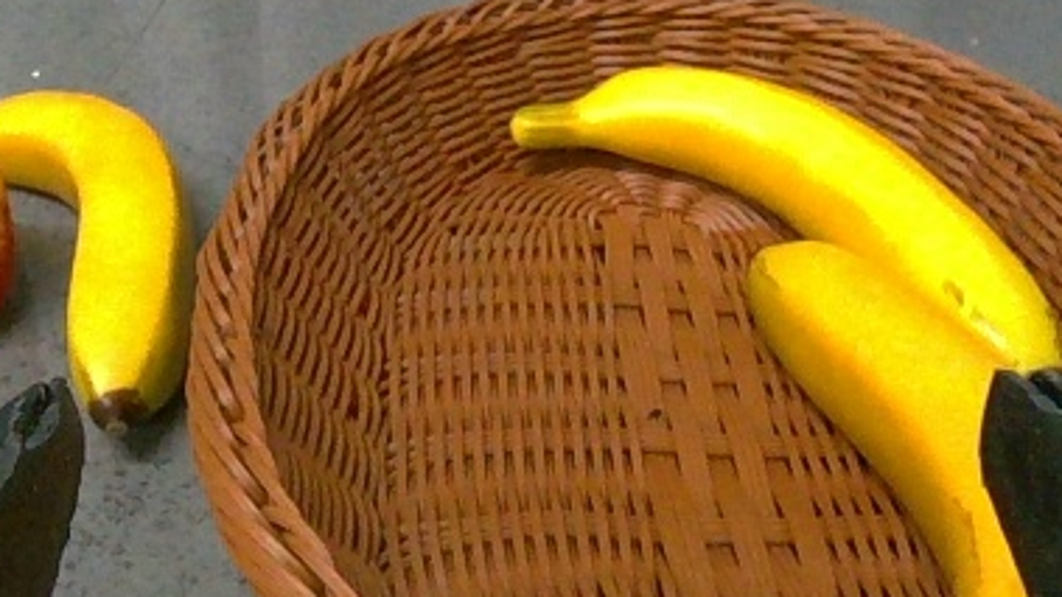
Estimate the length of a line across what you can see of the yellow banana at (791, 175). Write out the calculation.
Real size: about 15.9 cm
Edge pixels: (594, 88), (1039, 286)
Size in the image = sqrt((1039 - 594)^2 + (286 - 88)^2) = 487 px
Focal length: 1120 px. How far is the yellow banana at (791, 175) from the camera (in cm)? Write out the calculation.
Distance from the camera = focal length * real size / size in the image = 1120 * 15.9 / 487 = 36.6 cm
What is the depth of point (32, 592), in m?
0.09
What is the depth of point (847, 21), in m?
0.40
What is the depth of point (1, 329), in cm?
35.6
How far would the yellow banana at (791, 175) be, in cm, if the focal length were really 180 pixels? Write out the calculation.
Distance from the camera = focal length * real size / size in the image = 180 * 15.9 / 487 = 5.9 cm
